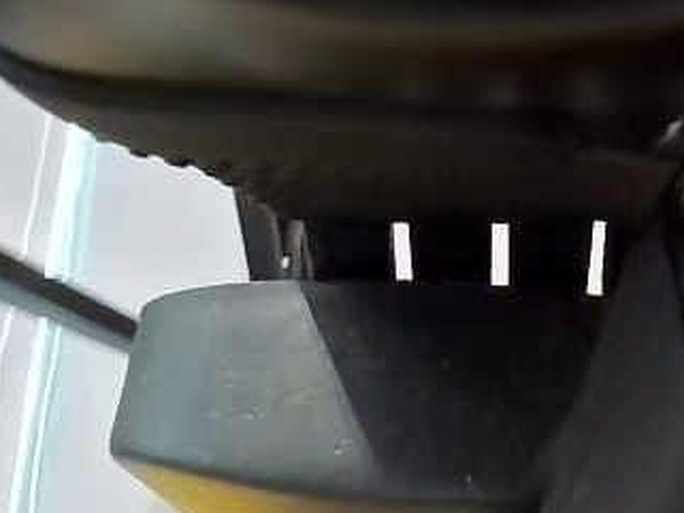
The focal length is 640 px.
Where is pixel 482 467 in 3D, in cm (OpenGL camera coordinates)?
(1.8, -2.7, -7.9)

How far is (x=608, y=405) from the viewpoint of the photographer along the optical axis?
0.214ft

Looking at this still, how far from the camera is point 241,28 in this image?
0.197ft

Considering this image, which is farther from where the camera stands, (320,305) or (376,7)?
(320,305)

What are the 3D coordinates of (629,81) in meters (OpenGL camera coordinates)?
(0.025, 0.016, -0.056)

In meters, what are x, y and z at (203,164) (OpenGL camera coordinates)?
(-0.015, 0.010, -0.080)

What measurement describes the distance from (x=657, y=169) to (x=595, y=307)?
2.6 cm

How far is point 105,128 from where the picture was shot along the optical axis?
0.08 metres

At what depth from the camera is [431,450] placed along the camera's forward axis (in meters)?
0.08

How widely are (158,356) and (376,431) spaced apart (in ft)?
0.12

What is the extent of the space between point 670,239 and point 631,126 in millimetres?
12

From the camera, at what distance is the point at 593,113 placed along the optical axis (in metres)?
0.06

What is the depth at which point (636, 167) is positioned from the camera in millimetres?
62

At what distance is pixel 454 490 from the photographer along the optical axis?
8.0cm

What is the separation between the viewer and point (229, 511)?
0.332 feet

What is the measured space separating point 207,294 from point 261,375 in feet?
0.06

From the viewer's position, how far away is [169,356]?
0.347ft

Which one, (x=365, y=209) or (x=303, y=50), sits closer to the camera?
(x=303, y=50)

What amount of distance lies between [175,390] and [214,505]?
0.02m
